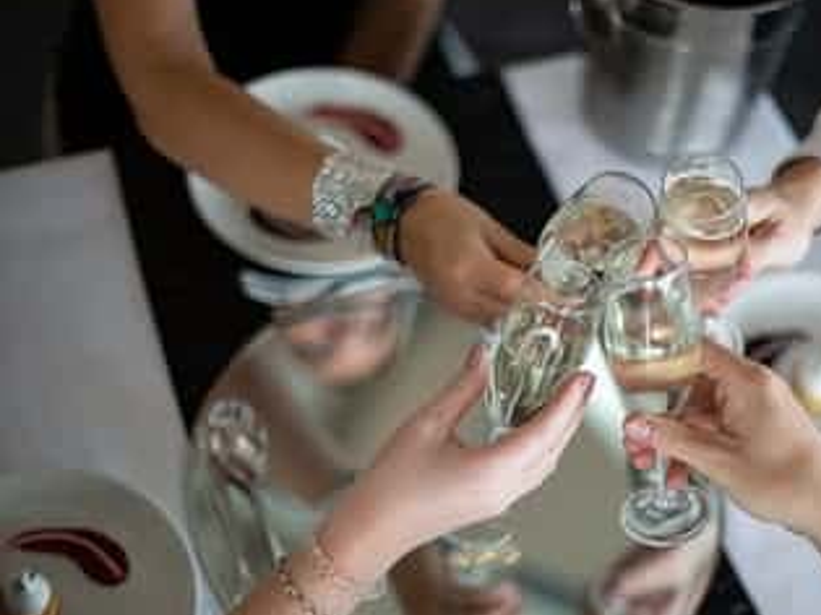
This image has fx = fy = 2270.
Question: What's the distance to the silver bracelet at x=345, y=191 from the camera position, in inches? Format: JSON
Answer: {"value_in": 68.7}

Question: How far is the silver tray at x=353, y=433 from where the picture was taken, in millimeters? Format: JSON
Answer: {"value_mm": 1754}

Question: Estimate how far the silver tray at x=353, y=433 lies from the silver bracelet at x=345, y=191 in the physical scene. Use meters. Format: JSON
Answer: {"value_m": 0.187}

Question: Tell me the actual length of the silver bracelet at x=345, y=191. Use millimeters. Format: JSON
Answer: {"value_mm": 66}

